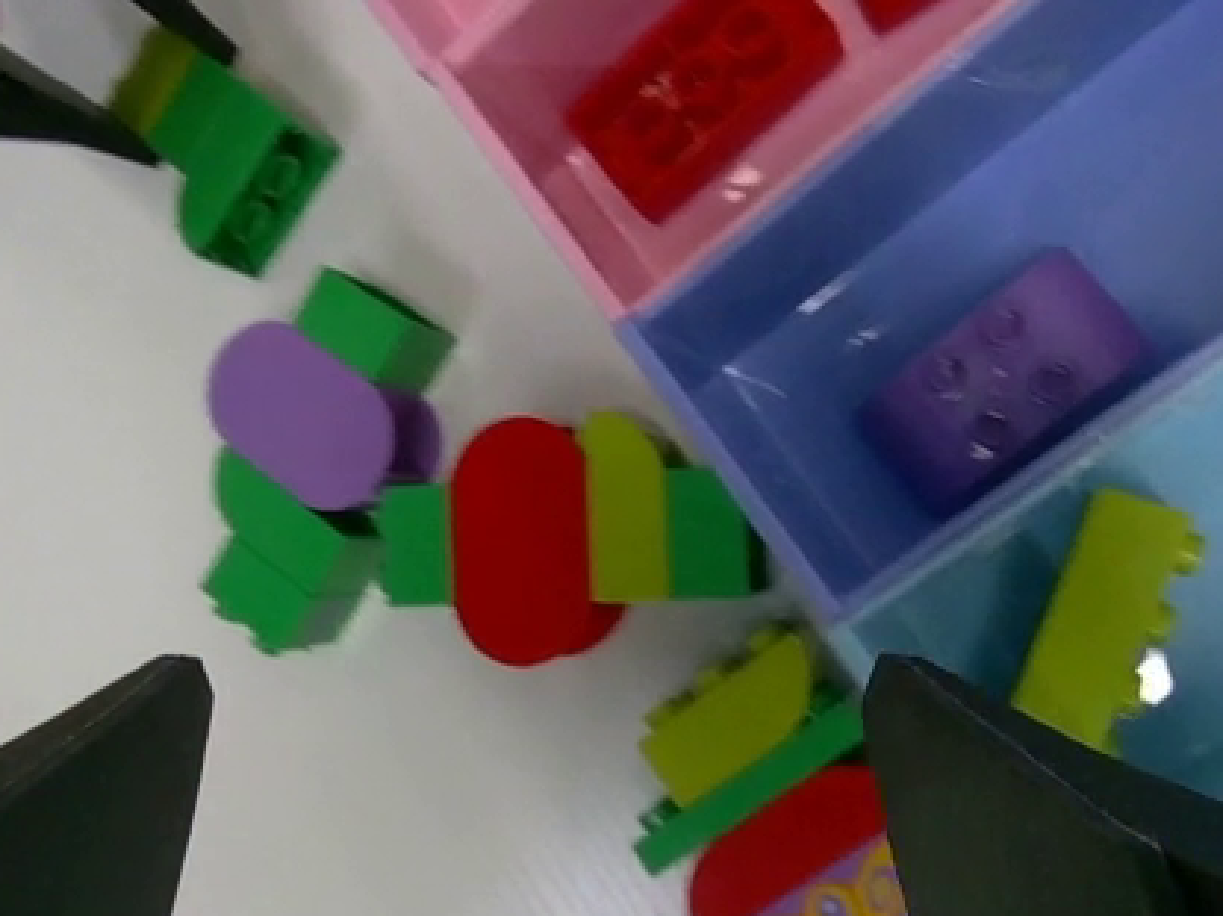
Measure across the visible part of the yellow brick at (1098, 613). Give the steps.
Real size: about 2.5 cm
Edges: (1052, 595), (1165, 639)
Apparent size = sqrt((1165 - 1052)^2 + (639 - 595)^2) = 121 px
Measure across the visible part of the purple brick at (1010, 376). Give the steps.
Real size: about 6.0 cm
Edges: (900, 468), (1109, 295)
Apparent size = sqrt((1109 - 900)^2 + (468 - 295)^2) = 271 px
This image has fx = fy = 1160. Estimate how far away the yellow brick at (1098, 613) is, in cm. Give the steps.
Depth = focal length * real size / apparent size = 1160 * 2.5 / 121 = 24.0 cm
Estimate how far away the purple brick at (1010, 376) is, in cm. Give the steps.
Depth = focal length * real size / apparent size = 1160 * 6.0 / 271 = 25.7 cm
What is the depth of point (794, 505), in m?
0.263
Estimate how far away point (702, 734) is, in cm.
27.6
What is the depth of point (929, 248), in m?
0.285
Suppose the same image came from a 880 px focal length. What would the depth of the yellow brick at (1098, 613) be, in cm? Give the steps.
Depth = focal length * real size / apparent size = 880 * 2.5 / 121 = 18.2 cm
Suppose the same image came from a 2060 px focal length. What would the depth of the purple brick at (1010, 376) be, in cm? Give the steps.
Depth = focal length * real size / apparent size = 2060 * 6.0 / 271 = 45.6 cm
